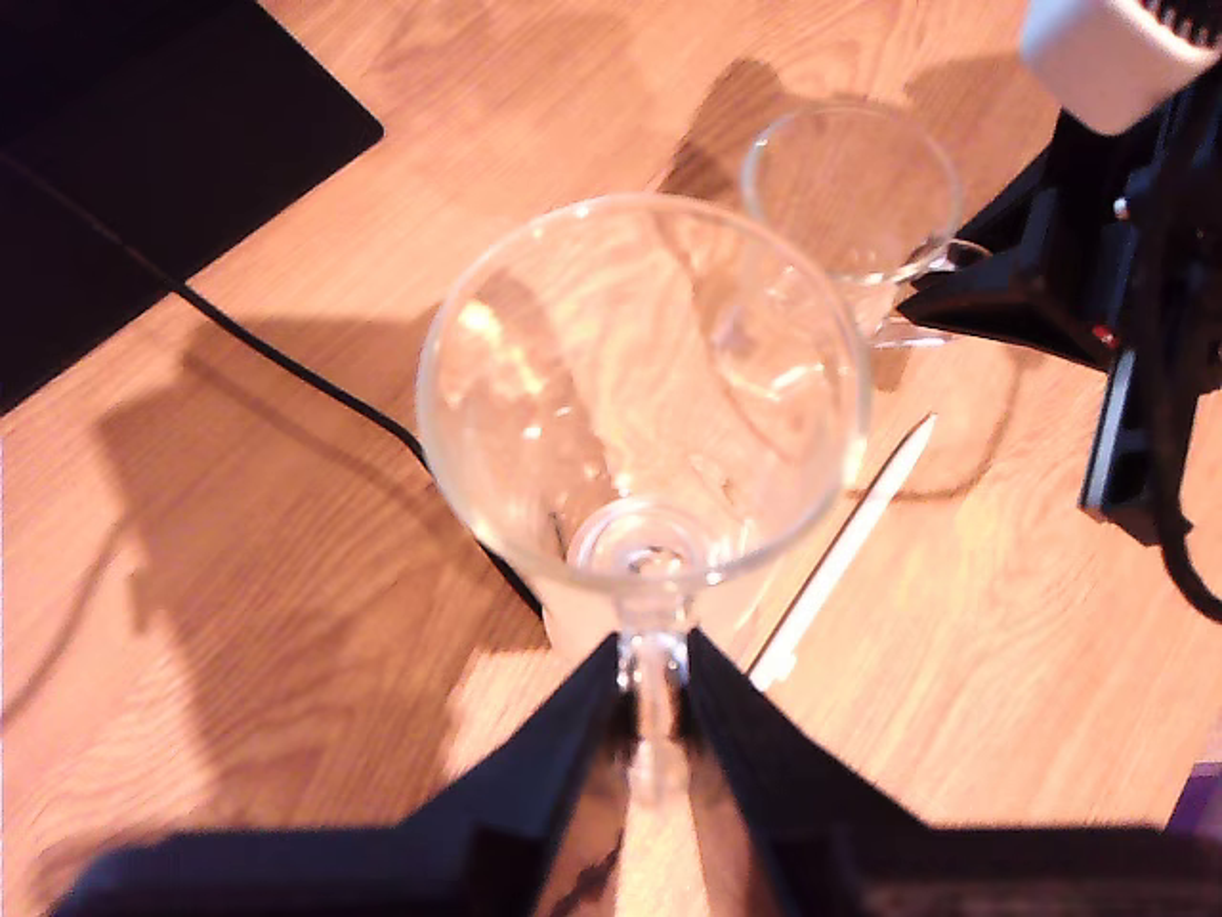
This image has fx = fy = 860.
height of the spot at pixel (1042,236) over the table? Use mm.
It's 157 mm up.

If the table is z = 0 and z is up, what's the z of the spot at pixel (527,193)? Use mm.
Its height is 0 mm.

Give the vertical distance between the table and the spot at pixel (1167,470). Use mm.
It's 167 mm up.

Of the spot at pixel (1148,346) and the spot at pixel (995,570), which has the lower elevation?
It's the spot at pixel (995,570).

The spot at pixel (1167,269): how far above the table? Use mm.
It's 168 mm up.

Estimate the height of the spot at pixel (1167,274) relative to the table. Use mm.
Its height is 168 mm.

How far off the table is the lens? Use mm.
It's 326 mm up.

